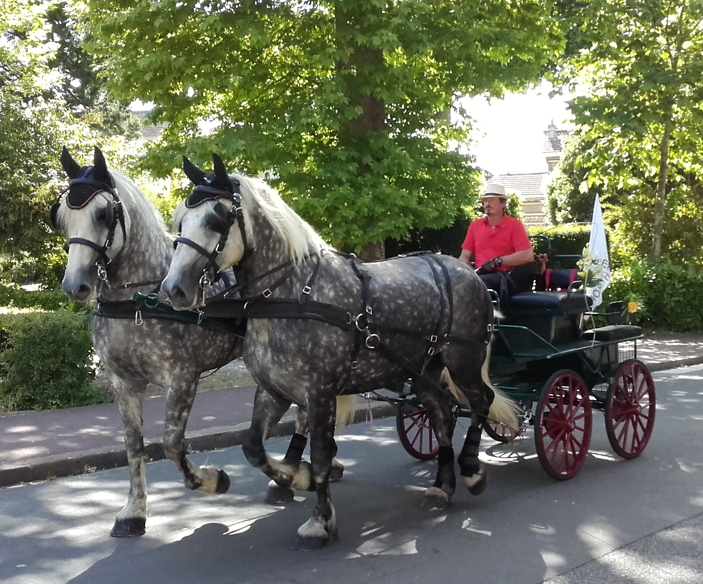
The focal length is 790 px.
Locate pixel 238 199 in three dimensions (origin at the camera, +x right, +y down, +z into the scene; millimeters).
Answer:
(-627, -513, 4391)

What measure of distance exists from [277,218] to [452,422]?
2.15 meters

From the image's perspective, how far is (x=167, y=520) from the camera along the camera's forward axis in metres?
5.30

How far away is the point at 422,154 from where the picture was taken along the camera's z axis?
10.7 m

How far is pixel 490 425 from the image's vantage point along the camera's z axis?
6.81 metres

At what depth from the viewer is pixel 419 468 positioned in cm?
661

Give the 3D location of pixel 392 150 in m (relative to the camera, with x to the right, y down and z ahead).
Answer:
(0.53, -1.83, 10.27)

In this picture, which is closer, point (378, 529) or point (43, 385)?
point (378, 529)

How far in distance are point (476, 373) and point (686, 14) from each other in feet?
42.8

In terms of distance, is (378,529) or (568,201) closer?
(378,529)

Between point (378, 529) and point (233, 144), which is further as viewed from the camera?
point (233, 144)

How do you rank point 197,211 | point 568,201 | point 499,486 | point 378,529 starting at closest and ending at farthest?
point 197,211 < point 378,529 < point 499,486 < point 568,201

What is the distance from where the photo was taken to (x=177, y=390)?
193 inches

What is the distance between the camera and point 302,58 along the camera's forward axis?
10.2m

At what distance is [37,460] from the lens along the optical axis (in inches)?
265

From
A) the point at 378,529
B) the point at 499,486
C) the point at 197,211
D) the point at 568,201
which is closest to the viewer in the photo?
the point at 197,211

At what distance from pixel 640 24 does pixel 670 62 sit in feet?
4.99

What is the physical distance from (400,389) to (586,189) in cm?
1318

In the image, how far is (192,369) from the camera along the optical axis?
4.98 m

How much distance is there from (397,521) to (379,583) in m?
1.08

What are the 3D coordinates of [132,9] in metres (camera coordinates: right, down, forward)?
(-2.67, -3.44, 9.66)

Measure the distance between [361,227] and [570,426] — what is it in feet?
17.0

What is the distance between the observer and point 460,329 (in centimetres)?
552
